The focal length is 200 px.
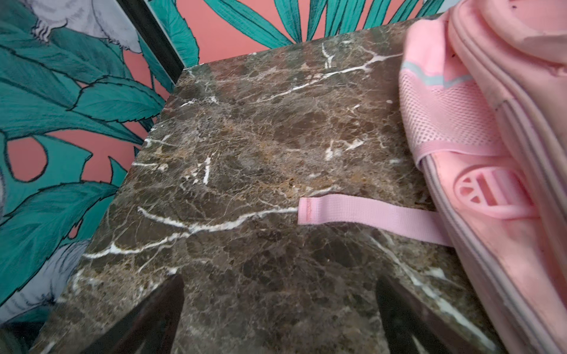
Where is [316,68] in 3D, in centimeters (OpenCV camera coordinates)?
(6.0, -14.7, 30.5)

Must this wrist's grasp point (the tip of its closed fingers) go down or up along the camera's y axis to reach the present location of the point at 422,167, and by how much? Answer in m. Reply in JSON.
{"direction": "up", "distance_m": 0.053}

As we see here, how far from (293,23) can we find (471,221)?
38.2 centimetres

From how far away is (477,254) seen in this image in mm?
117

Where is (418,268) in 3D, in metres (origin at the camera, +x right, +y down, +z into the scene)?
(0.104, 0.068, 0.147)

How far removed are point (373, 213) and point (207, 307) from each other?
0.527 feet

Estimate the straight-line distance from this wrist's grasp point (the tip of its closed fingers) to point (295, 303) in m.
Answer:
0.077

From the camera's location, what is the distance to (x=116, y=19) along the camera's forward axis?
337 mm

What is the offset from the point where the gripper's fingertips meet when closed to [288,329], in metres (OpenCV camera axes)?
(0.009, 0.059, 0.053)

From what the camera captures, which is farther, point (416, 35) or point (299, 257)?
point (416, 35)

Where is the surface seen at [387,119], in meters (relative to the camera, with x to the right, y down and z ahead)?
(0.124, -0.054, 0.224)

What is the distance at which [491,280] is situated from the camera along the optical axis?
109 mm

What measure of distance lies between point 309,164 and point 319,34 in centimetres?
28.5

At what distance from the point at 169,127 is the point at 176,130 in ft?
0.060

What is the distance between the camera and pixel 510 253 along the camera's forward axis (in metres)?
0.109

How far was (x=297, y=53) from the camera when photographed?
339mm

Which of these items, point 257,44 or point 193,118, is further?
point 257,44

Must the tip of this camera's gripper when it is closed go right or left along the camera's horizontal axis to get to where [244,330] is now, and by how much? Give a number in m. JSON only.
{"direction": "left", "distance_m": 0.024}

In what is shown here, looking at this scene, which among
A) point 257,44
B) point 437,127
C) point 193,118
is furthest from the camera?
point 257,44

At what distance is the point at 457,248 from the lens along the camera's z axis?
5.22 inches

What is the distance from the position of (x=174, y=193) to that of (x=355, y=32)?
36.2 cm

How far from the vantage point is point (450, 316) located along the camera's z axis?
13.0cm

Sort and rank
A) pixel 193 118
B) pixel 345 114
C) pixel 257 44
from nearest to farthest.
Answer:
pixel 345 114, pixel 193 118, pixel 257 44

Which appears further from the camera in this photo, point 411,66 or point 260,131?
point 260,131

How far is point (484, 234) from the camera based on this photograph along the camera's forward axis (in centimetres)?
11.9

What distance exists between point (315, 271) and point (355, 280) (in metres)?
0.030

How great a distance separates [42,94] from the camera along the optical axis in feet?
0.790
